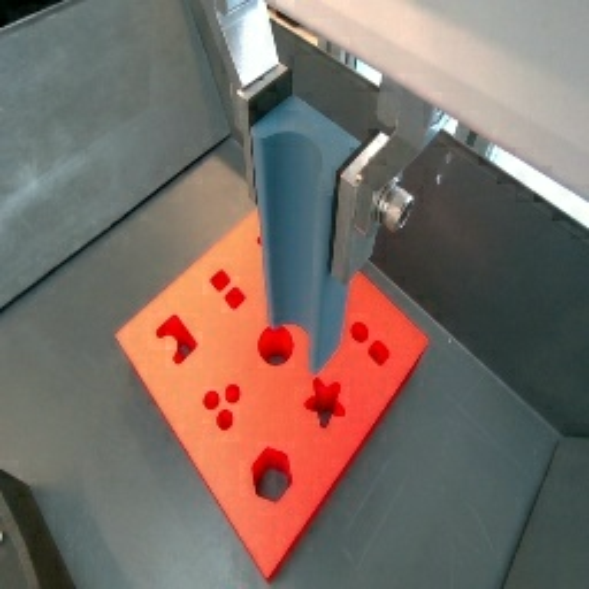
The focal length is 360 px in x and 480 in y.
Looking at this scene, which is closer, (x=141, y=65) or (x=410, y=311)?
(x=410, y=311)

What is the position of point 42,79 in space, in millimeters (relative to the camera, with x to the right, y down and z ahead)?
(-310, -204, 449)

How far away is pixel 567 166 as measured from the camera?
0.200ft

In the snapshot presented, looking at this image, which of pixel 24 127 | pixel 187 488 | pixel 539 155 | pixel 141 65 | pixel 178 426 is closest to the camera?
pixel 539 155

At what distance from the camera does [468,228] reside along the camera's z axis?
35.2cm

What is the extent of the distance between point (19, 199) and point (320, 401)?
0.407m

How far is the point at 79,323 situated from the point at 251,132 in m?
0.383

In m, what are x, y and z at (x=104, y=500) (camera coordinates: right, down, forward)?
(-0.175, 0.148, 0.340)

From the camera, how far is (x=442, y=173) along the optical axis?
343 millimetres

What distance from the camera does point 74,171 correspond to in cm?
46.6

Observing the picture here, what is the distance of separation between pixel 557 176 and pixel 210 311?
34.0 centimetres

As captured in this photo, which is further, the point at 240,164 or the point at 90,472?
the point at 240,164

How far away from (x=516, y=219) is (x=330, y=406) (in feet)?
0.697

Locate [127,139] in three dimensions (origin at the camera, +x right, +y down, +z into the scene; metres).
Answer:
(-0.224, -0.163, 0.499)

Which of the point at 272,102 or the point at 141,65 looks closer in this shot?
the point at 272,102

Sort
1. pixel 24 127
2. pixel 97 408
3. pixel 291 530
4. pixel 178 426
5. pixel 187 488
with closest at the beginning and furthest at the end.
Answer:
1. pixel 291 530
2. pixel 178 426
3. pixel 187 488
4. pixel 97 408
5. pixel 24 127

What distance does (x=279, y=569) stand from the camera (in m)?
0.312

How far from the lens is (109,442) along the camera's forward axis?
1.194 feet

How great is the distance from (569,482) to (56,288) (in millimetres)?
575

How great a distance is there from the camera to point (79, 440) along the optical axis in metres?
0.364

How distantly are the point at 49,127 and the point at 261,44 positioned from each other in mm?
452

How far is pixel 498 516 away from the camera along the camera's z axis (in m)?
0.342

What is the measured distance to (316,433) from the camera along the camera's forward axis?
1.059 ft
